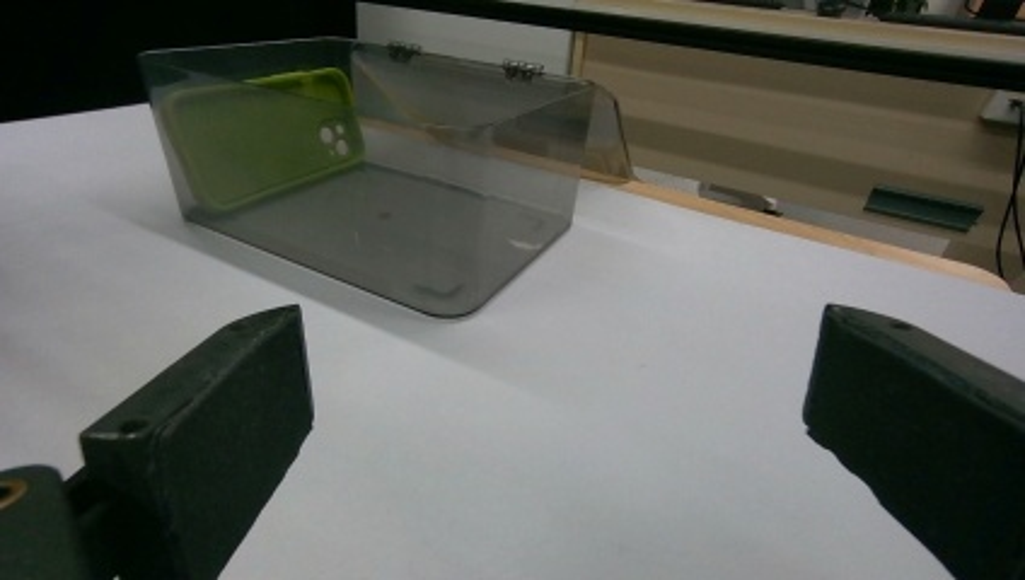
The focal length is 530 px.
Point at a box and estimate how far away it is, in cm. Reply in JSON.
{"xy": [378, 160], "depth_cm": 24.0}
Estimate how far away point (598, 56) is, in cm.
141.9
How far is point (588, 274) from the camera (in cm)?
32.5
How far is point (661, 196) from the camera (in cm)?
47.9
